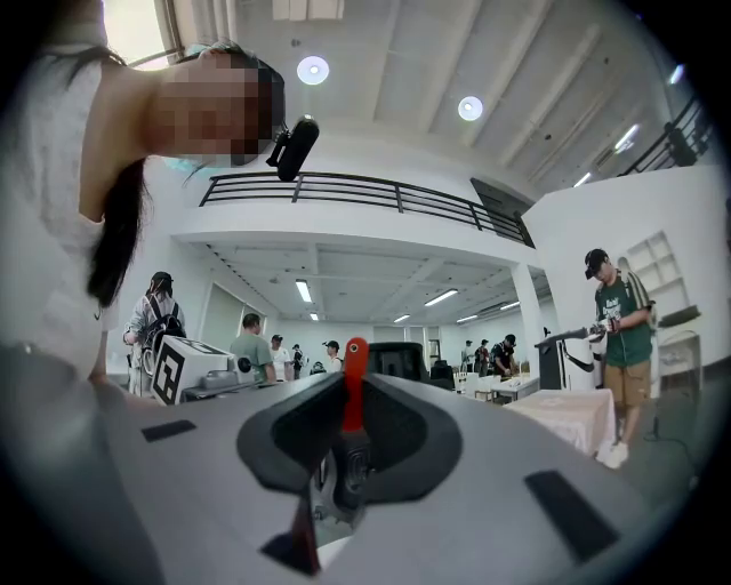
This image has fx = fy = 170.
The image puts the knife at (355, 368) at a depth of 0.10 metres.
The image puts pixel (503, 301) at a depth of 3.90 metres.
The distance of the knife at (355, 368) from pixel (411, 248) is about 2.12 metres.
Pixel (328, 253) has a depth from the camera of 2.56 metres.
The image puts pixel (337, 430) at a depth of 0.09 metres.
